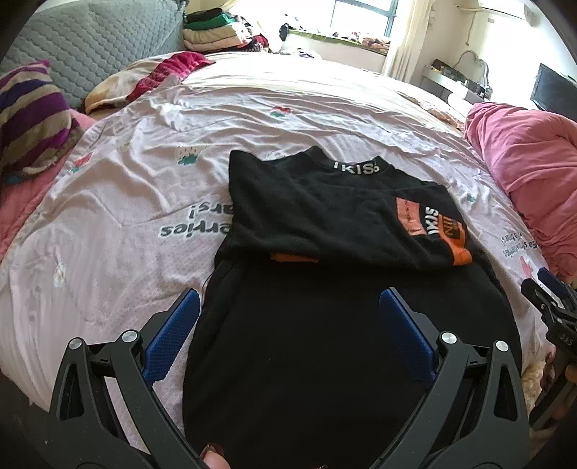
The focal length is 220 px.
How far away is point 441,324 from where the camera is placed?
18.7cm

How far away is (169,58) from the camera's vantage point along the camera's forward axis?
25.52 inches

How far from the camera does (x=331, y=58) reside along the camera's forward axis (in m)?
2.106

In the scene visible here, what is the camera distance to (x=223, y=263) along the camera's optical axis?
0.204 metres

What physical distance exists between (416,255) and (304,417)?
0.212 meters

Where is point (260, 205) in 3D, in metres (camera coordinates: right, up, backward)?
(-0.031, 0.027, -0.243)

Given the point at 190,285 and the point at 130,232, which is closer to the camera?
the point at 190,285

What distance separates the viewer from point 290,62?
1046 millimetres

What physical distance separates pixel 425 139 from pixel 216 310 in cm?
68.4

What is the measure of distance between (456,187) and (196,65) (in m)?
1.124

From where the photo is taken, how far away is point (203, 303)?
18.1 centimetres

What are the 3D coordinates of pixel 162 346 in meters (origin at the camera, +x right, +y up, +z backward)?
(-0.050, -0.047, -0.070)

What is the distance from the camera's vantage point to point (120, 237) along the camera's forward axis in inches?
8.61

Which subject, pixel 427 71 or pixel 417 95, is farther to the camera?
pixel 427 71

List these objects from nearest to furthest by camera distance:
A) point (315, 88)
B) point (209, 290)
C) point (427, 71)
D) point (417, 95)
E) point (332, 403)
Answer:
point (332, 403) < point (209, 290) < point (315, 88) < point (417, 95) < point (427, 71)

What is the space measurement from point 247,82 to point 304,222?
2.222 ft

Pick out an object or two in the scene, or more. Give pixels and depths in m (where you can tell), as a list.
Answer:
- pink printed bedsheet (144, 201): 0.262 m
- striped pillow (29, 115)

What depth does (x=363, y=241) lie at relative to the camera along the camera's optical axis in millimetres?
232
